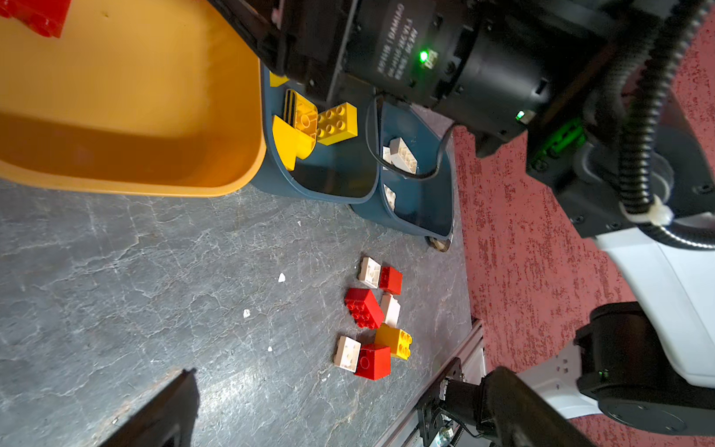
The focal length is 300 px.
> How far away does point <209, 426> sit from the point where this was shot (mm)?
235 millimeters
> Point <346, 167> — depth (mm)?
367 millimeters
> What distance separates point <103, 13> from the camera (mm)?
192 millimeters
